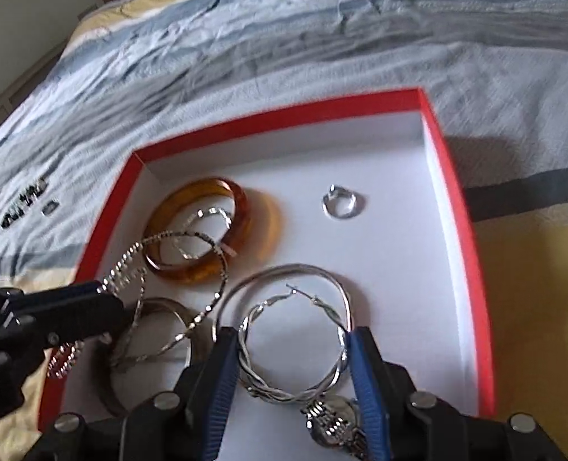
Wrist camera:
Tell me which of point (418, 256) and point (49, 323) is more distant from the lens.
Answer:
point (418, 256)
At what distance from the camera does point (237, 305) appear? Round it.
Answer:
~18 centimeters
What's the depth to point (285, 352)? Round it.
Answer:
~15 centimeters
